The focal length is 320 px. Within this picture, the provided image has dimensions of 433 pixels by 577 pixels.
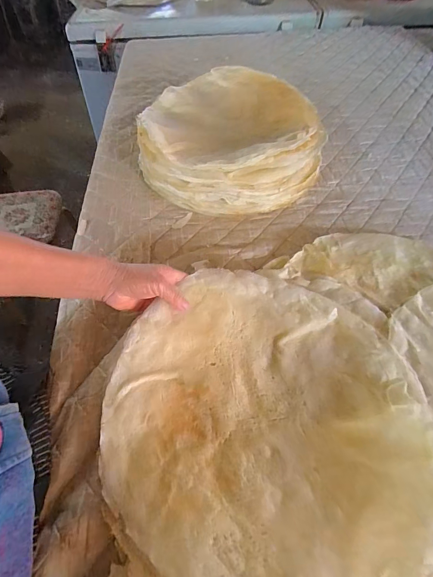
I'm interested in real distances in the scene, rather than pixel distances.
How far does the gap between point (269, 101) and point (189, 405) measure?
631 mm

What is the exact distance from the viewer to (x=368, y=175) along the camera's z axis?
0.700 meters

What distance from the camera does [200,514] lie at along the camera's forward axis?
1.088 feet

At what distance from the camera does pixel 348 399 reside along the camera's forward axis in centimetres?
42.4

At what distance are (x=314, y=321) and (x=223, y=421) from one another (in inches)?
7.21

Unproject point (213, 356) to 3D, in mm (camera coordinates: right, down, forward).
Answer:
(-7, 87, 430)

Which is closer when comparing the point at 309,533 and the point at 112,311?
the point at 309,533

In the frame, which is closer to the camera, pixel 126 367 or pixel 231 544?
pixel 231 544

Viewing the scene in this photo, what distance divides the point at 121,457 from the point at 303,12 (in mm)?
1512

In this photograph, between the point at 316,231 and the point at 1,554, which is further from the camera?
the point at 316,231

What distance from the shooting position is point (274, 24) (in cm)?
112.9

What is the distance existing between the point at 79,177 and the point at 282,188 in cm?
174.8

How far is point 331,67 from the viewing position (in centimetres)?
96.9

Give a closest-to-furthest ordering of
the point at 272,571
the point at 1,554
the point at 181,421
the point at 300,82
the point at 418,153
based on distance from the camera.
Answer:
the point at 1,554, the point at 272,571, the point at 181,421, the point at 418,153, the point at 300,82

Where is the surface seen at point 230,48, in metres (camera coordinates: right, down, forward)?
(0.042, -0.783, 0.997)

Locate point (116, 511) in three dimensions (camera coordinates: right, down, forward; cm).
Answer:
(-10.3, 22.4, 33.3)

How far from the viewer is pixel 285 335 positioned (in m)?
0.464

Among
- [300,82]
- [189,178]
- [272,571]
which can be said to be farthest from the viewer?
[300,82]

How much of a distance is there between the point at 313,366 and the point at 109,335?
0.286 meters

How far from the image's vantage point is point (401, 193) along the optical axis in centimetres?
66.9

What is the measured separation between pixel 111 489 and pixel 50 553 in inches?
3.12

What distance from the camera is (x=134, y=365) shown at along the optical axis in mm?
401

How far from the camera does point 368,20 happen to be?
1.163 metres
